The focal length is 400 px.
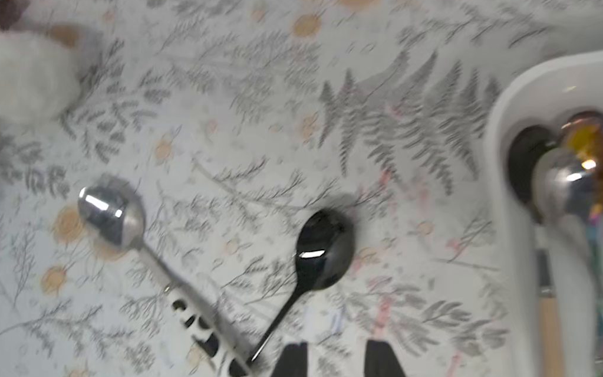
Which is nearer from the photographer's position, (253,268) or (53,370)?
(253,268)

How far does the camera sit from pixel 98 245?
1.051 ft

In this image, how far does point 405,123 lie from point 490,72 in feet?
0.226

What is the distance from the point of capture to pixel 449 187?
0.847 ft

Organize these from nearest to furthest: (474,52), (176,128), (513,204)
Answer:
(513,204)
(474,52)
(176,128)

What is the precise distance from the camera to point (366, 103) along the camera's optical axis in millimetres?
283

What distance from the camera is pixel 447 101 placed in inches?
10.54

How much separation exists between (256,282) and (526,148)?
19.3 cm

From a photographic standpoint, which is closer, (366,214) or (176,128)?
(366,214)

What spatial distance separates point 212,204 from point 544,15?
0.273 meters

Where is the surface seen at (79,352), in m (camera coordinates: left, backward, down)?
(0.154, -0.308, 0.104)

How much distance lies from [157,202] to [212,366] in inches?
4.56

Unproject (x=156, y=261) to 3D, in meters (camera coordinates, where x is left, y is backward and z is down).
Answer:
(0.102, -0.303, 0.046)

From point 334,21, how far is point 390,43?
4.9 centimetres

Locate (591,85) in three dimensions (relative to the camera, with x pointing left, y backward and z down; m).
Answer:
(-0.161, -0.201, -0.053)

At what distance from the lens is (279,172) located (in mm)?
293

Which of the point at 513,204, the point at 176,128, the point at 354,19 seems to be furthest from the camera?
the point at 176,128

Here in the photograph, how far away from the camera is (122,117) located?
0.336m

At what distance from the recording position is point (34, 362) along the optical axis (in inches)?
12.44

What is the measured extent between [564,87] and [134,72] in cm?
32.1

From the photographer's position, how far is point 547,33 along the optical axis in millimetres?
256

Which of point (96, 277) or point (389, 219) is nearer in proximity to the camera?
point (389, 219)

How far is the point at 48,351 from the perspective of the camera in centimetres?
31.5
